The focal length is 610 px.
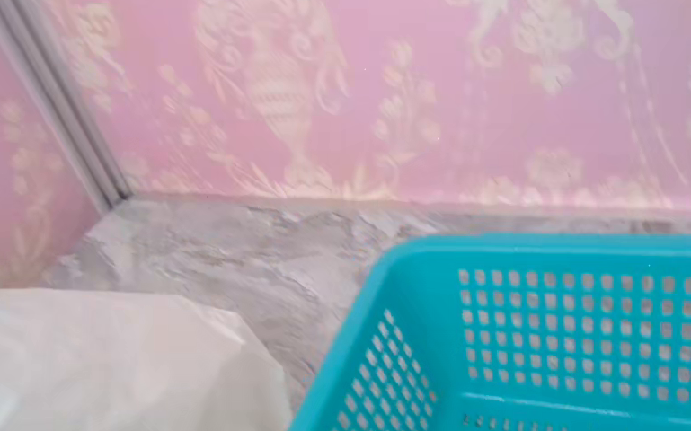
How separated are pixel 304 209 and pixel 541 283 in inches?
14.09

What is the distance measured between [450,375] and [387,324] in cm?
7.3

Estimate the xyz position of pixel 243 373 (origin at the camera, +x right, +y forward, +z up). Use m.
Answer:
(-0.058, 0.350, -0.087)

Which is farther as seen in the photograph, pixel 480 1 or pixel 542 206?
pixel 542 206

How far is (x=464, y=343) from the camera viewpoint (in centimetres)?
39.1

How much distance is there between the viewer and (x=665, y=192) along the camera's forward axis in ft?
1.705

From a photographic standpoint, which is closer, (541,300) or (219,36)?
(541,300)

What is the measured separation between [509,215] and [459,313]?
199 mm

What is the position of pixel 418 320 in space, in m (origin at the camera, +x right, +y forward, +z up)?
(0.048, 0.384, -0.064)

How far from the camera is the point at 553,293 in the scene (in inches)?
13.92

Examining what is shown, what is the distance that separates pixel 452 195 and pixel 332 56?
176 millimetres

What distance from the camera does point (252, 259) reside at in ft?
2.045

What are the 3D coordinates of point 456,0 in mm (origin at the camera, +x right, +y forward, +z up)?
(94, 516, 164)

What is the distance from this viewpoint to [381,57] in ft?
1.896

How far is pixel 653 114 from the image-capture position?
0.489m

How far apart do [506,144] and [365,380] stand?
31.0 cm

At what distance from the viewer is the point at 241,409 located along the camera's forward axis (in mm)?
340

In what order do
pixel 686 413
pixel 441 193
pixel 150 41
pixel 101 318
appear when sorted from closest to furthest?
pixel 101 318
pixel 686 413
pixel 441 193
pixel 150 41

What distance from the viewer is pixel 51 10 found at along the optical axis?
746mm

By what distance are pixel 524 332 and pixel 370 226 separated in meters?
0.262

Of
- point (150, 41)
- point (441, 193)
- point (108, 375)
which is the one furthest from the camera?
point (150, 41)

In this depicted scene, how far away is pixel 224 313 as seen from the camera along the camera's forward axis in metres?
0.379
